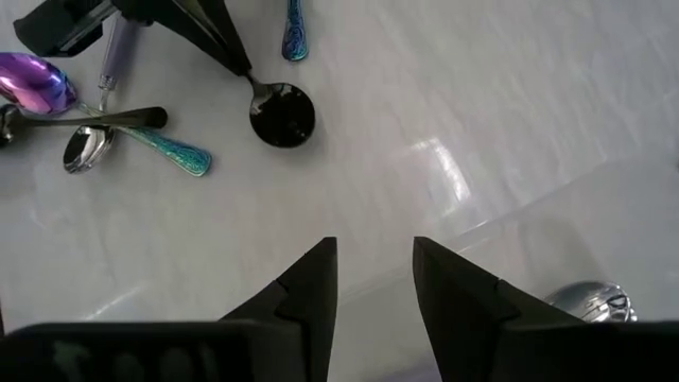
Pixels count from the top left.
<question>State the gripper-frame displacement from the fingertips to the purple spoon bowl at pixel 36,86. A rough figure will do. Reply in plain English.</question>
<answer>About 0.25 metres to the left, 0.04 metres up and 0.18 metres forward.</answer>
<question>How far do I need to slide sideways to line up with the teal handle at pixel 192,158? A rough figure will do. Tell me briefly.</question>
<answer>0.12 metres to the left.</answer>
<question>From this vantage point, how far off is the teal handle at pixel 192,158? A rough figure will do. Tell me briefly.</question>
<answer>I'd say 0.26 metres.</answer>
